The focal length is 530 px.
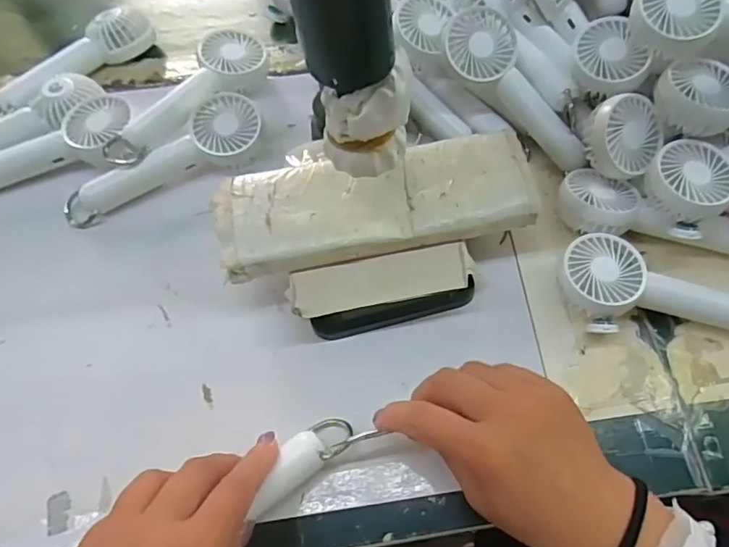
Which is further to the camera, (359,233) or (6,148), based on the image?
(6,148)

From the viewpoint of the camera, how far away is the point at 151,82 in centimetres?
52.8

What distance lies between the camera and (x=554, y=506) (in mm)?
245

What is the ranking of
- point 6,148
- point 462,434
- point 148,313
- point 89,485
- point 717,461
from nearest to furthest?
point 462,434, point 717,461, point 89,485, point 148,313, point 6,148

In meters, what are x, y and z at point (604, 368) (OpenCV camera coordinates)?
(0.161, 0.064, 0.338)

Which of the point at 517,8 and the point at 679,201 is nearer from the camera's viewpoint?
the point at 679,201

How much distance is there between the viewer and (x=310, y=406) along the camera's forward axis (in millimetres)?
362

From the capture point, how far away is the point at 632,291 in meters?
0.329

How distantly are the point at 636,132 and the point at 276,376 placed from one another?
305 mm

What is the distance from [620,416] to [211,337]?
0.929 feet

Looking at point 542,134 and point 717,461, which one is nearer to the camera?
point 717,461

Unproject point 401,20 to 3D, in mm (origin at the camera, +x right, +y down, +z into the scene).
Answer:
(32, -203, 433)

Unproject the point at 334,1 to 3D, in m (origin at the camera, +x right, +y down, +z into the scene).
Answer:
(-0.012, -0.118, 0.240)

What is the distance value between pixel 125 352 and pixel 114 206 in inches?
4.98

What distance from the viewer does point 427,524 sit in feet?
1.017

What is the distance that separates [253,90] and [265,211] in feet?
0.573

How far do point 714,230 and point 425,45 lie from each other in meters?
0.261

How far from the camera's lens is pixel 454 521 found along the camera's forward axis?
1.019 ft

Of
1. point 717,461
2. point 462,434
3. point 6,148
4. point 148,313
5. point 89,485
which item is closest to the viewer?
point 462,434

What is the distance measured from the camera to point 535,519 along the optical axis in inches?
9.81

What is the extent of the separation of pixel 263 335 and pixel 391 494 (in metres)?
0.142

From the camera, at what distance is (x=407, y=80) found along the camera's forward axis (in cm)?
27.6

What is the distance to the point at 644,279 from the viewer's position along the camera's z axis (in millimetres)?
332
